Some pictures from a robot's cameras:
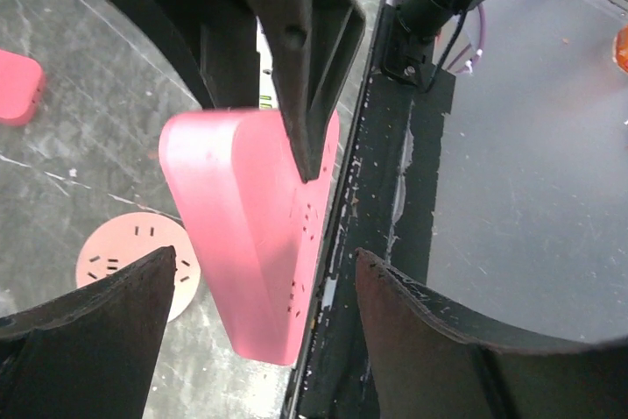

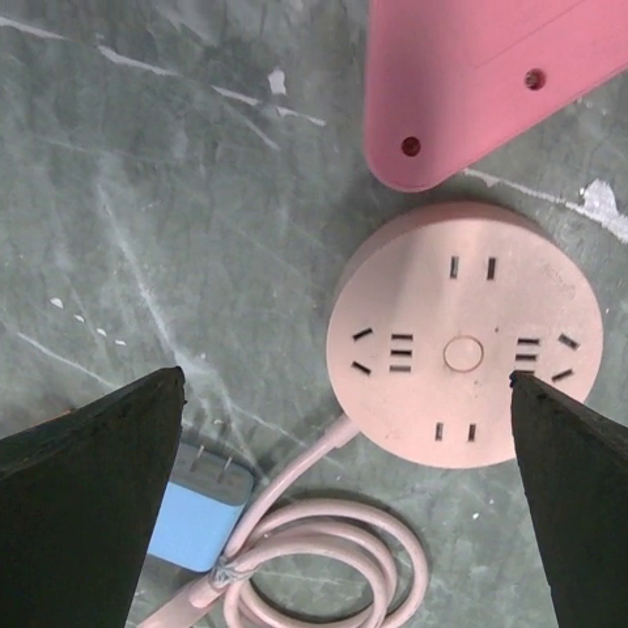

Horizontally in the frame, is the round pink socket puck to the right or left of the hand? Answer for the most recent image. right
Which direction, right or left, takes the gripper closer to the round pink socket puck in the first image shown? left
